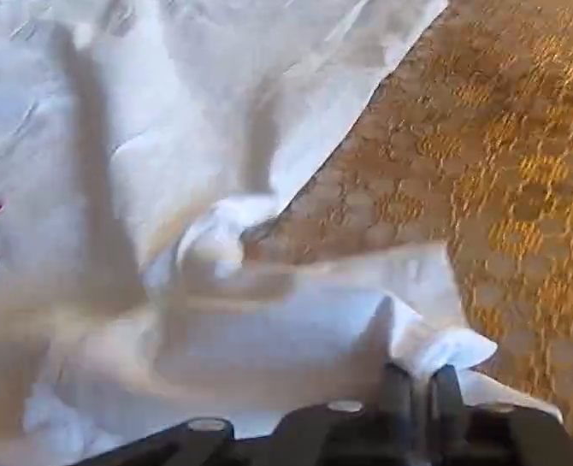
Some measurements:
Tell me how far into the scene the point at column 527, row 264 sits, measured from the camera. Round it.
23 centimetres
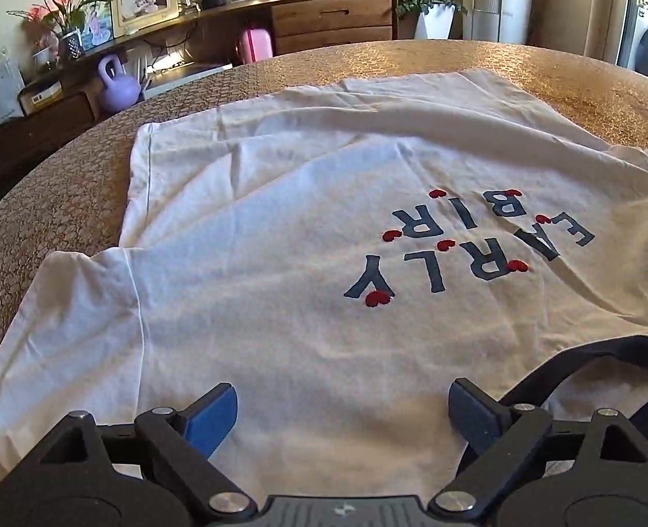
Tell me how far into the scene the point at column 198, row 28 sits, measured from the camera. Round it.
146 centimetres
